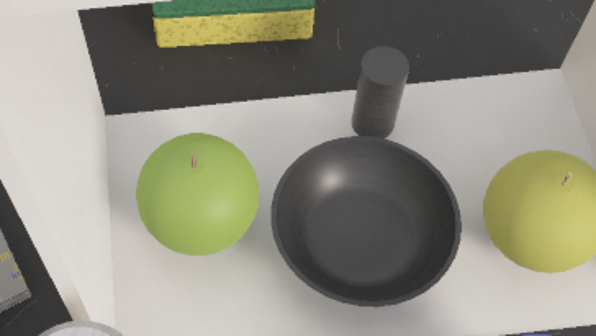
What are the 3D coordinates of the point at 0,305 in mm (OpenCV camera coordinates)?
(-165, 77, 477)

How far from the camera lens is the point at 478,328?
48.1 centimetres

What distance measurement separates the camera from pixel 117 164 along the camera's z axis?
521 millimetres

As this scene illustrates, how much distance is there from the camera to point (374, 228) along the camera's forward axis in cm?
50.3

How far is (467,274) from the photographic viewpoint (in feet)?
1.63

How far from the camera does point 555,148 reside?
54.0cm

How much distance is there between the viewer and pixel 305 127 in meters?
0.54

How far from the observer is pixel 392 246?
498mm

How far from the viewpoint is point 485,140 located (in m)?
0.54

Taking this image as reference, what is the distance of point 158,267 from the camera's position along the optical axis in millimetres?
489
